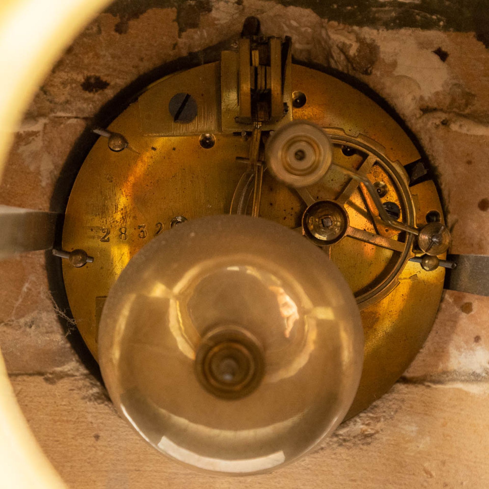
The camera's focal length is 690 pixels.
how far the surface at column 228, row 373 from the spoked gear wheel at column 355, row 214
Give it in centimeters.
5.4 centimeters.
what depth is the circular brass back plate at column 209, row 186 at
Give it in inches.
6.0 inches.
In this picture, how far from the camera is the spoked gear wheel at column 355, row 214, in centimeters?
15.1 centimeters.
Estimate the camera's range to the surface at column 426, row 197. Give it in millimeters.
157 millimeters.
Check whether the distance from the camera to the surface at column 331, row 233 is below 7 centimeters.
No.
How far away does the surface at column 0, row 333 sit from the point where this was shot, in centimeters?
16.0 centimeters.
